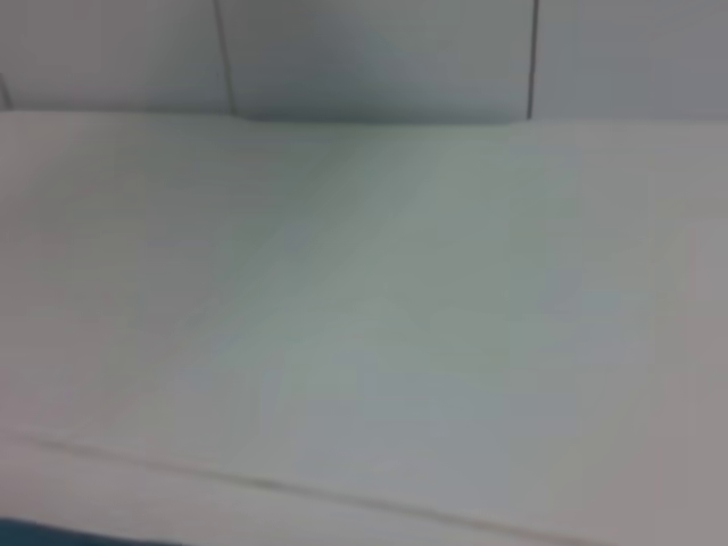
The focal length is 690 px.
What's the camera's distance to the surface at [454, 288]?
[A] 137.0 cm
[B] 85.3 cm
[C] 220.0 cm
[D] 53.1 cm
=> [D]
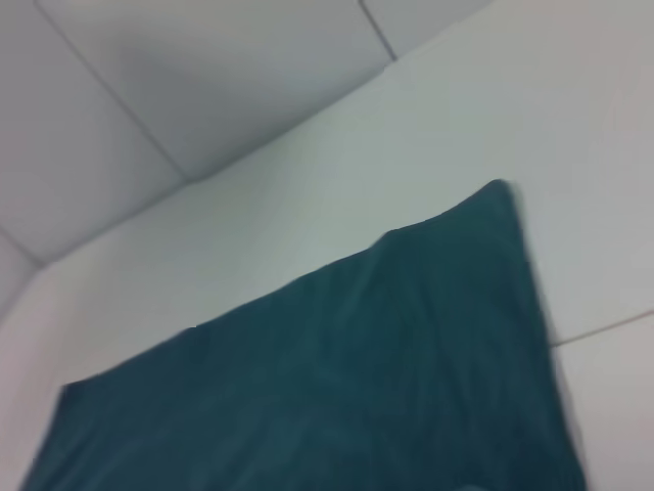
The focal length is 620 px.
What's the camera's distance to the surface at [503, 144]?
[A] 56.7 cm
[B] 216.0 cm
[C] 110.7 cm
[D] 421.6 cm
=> [A]
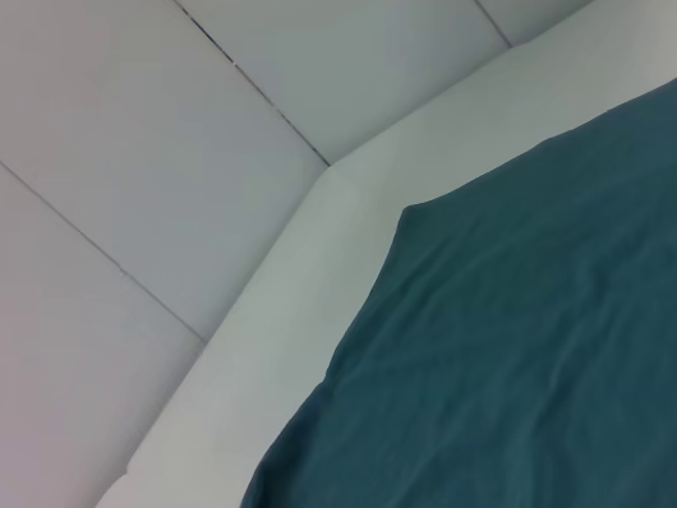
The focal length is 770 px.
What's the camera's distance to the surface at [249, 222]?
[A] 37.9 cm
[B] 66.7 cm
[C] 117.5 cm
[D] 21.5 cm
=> [C]
